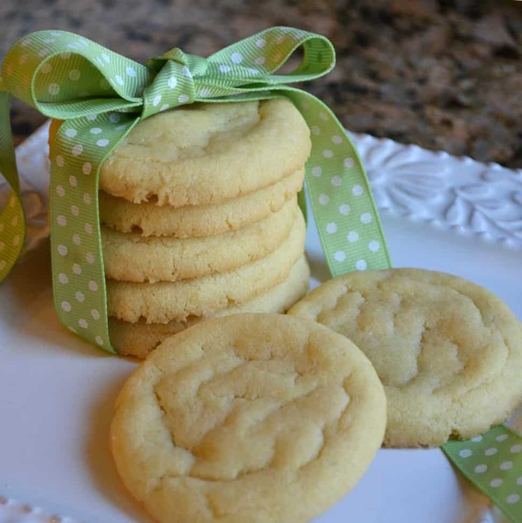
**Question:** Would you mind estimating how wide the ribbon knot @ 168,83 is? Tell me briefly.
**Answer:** 0.7 inches

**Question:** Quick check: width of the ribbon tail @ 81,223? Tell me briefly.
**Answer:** I'd put it at 0.6 inches.

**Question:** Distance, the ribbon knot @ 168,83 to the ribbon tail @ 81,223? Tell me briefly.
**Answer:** It's about 2.0 inches.

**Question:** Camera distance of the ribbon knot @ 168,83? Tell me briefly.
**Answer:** 14.4 inches or so.

